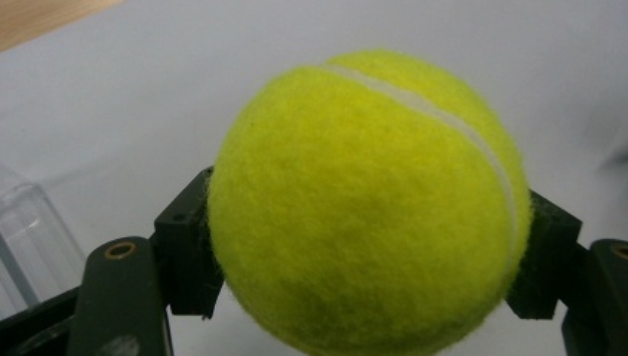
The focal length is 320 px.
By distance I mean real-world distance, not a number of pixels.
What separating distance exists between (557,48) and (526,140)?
0.120 m

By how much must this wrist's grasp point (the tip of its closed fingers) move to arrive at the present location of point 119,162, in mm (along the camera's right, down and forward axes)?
(-142, -13, 106)

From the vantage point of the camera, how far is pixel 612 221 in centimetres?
24.9

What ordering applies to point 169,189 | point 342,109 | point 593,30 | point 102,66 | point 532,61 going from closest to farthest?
point 342,109
point 169,189
point 102,66
point 532,61
point 593,30

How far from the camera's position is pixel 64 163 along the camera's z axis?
8.37 inches

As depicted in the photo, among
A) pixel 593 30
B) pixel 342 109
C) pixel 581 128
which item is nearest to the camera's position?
pixel 342 109

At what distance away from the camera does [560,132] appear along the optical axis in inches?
10.81

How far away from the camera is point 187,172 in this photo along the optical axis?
0.220 m

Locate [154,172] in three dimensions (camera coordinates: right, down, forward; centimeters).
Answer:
(-10.8, -0.4, 21.7)

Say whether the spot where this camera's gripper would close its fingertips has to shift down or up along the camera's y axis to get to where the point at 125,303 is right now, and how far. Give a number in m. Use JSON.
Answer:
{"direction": "down", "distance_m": 0.019}

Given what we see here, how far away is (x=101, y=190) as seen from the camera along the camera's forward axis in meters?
0.209

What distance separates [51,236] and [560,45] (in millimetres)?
451

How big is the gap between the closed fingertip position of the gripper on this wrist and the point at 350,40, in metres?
0.210

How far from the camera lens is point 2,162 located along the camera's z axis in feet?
0.682

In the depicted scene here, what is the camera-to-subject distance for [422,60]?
0.930ft

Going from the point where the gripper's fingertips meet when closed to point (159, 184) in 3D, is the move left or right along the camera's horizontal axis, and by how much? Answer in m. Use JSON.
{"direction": "left", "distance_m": 0.114}

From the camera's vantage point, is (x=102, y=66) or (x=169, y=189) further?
(x=102, y=66)

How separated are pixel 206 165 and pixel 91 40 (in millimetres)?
142

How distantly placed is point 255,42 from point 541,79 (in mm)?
261

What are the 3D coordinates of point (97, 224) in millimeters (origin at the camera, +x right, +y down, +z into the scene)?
(-137, 29, 201)

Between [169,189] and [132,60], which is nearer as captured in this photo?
[169,189]

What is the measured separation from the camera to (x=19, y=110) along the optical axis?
22.2 cm

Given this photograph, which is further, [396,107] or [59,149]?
[59,149]

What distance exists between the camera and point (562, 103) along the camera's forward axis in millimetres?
287

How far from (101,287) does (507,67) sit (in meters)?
0.343

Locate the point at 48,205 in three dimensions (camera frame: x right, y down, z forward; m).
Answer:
(-0.167, 0.017, 0.200)

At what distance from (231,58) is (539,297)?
0.828 feet
